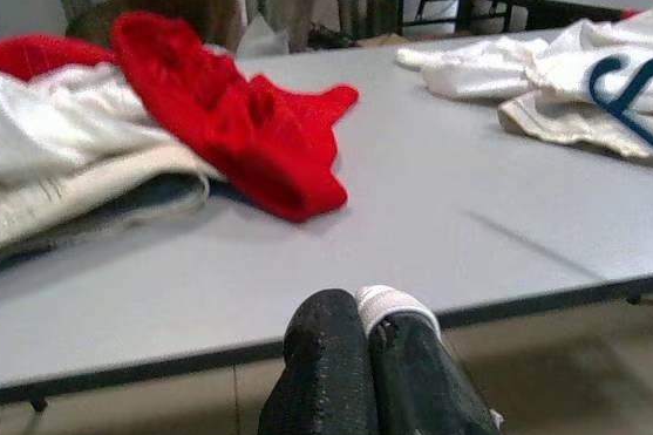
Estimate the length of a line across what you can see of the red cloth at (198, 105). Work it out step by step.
Actual size ≈ 18.7 cm
Edge pixels: (125, 77), (334, 159)
Apparent size = √((334 - 125)² + (159 - 77)²) = 225 px
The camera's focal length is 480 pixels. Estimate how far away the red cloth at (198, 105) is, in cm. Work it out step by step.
Depth = focal length · actual size / apparent size = 480 · 18.7 / 225 = 39.9 cm
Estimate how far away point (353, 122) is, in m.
0.443
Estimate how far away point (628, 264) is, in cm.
27.6
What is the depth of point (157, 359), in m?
0.244
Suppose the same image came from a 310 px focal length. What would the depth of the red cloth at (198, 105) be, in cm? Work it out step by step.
Depth = focal length · actual size / apparent size = 310 · 18.7 / 225 = 25.8 cm
